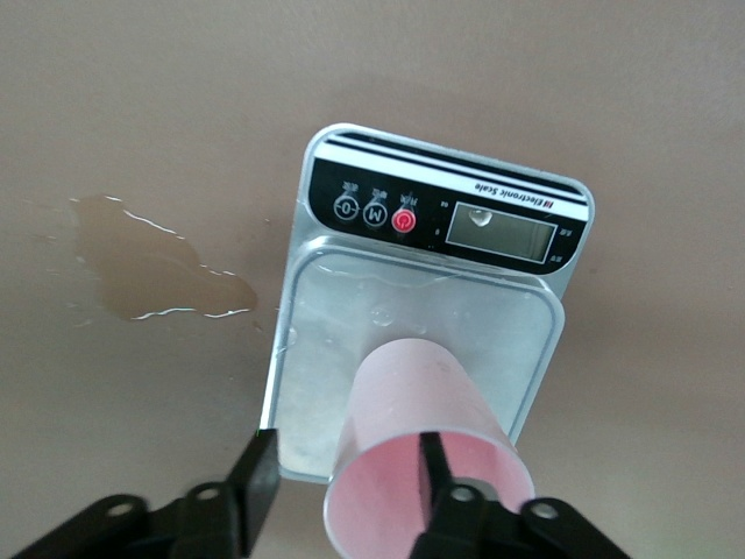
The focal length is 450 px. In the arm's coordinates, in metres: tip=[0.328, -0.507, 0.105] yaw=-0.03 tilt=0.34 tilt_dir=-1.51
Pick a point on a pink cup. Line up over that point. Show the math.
Pink cup: pixel (406, 447)
Spot straight below the gripper: (347, 455)
Offset right in the image ≈ 0.025 m
Offset up in the image ≈ -0.032 m
Image right, in the arm's axes = (cos(yaw), sin(yaw)) = (cos(-0.03), sin(-0.03)) = (1.000, -0.030)
Image up, in the arm's axes = (-sin(yaw), cos(yaw)) = (0.030, 1.000)
Move = offset right × image right + offset up × image up = 0.025 × (1.000, -0.030) + (-0.032) × (0.030, 1.000) = (0.024, -0.033) m
Goal = tip + move = (0.328, -0.507) + (0.024, -0.033) = (0.352, -0.540) m
Length of the move = √(0.024² + (-0.033)²) = 0.041 m
Lined up already (within 0.02 m)? 0.041 ≥ 0.02, so no
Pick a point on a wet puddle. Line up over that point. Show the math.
Wet puddle: pixel (151, 268)
Spot straight below the gripper: (347, 455)
Offset right in the image ≈ -0.111 m
Offset up in the image ≈ 0.031 m
Image right, in the arm's axes = (cos(yaw), sin(yaw)) = (cos(-0.03), sin(-0.03)) = (1.000, -0.030)
Image up, in the arm's axes = (-sin(yaw), cos(yaw)) = (0.030, 1.000)
Move = offset right × image right + offset up × image up = -0.111 × (1.000, -0.030) + 0.031 × (0.030, 1.000) = (-0.110, 0.034) m
Goal = tip + move = (0.328, -0.507) + (-0.110, 0.034) = (0.218, -0.473) m
Length of the move = √((-0.110)² + 0.034²) = 0.115 m
Lined up already (within 0.02 m)? 0.115 ≥ 0.02, so no
